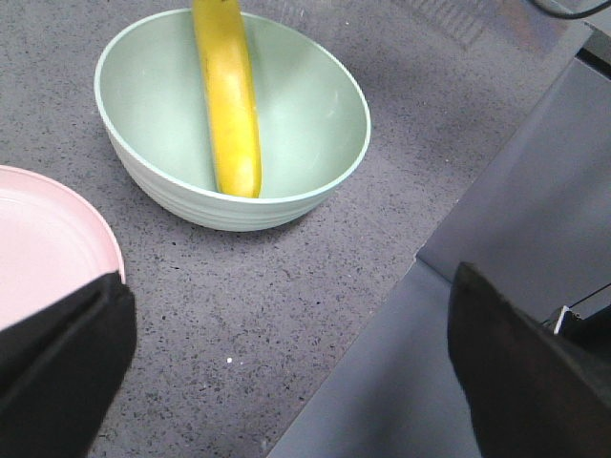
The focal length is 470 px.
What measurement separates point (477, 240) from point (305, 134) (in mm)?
877

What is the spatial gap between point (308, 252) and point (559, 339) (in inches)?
12.19

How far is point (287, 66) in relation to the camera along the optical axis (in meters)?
0.408

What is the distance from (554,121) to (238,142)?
0.741 meters

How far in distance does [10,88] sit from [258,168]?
230mm

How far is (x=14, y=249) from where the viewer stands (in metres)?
0.318

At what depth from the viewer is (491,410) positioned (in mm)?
89

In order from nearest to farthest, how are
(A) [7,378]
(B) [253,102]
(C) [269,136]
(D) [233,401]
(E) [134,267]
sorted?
(A) [7,378] → (D) [233,401] → (E) [134,267] → (B) [253,102] → (C) [269,136]

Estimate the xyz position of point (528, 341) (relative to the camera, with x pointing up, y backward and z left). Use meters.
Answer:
(-0.022, -0.079, -0.037)

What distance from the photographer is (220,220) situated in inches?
12.14

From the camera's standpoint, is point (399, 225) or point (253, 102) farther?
point (399, 225)

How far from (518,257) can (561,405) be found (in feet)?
3.821

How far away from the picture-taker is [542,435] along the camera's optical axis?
0.075 meters

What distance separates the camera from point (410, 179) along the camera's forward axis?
1.537 ft

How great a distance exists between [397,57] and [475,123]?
130 mm

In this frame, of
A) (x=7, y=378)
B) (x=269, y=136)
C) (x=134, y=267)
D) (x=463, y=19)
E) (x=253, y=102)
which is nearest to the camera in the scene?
(x=7, y=378)

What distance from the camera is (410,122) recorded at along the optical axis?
1.713ft

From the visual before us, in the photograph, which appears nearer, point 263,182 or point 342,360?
point 342,360

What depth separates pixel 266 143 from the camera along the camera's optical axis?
16.80 inches

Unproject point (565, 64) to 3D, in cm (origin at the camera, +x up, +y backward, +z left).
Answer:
(21.2, -69.7, -38.3)

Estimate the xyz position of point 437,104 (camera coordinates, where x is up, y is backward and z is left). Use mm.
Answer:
(122, -556, -155)

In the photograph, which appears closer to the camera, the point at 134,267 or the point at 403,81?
the point at 134,267

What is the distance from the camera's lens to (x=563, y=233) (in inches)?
40.33
